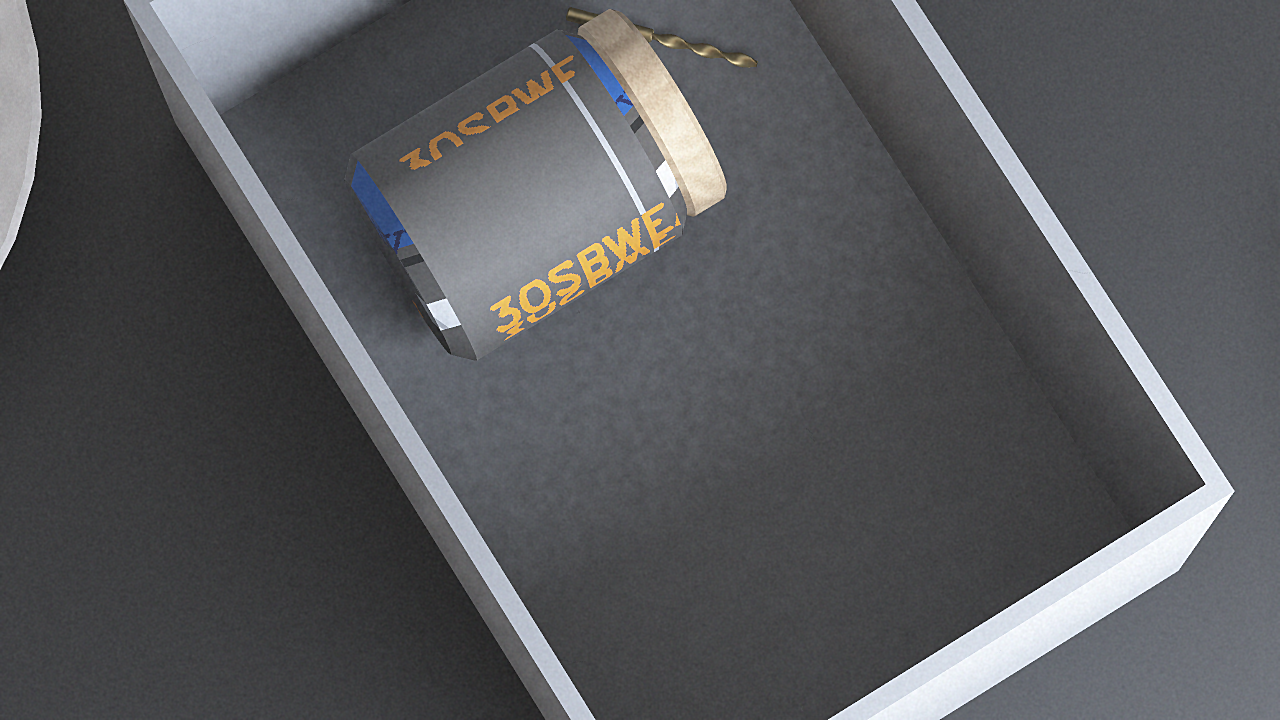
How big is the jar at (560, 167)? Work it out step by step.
Real size ≈ 10.7 cm
Opposite edges: (393, 269), (681, 94)
Apparent size = √((681 - 393)² + (269 - 94)²) = 337 px
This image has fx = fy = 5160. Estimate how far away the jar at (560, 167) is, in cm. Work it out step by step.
Distance from the camera = focal length · real size / apparent size = 5160 · 10.7 / 337 = 163.8 cm
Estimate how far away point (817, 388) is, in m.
1.683
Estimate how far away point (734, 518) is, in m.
1.675
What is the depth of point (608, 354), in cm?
168.5
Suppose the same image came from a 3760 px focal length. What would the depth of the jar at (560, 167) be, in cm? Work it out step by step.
Distance from the camera = focal length · real size / apparent size = 3760 · 10.7 / 337 = 119.4 cm
